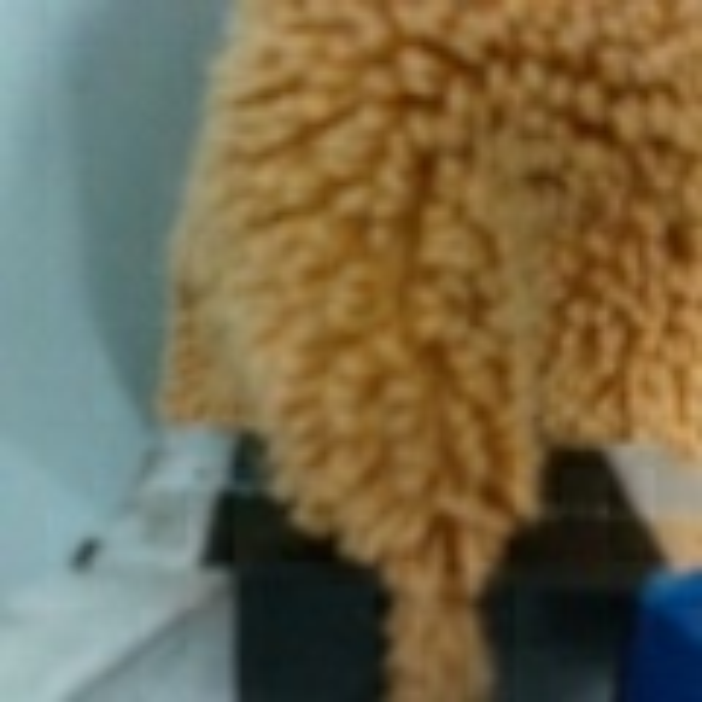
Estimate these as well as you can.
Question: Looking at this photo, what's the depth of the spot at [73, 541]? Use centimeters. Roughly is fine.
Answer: 10

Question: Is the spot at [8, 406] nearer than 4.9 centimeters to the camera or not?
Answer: no

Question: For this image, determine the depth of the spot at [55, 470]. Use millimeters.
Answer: 98

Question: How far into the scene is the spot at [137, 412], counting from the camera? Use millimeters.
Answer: 98

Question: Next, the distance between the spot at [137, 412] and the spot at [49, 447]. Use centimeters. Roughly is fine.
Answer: 1

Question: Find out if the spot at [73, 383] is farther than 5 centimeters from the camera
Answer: yes

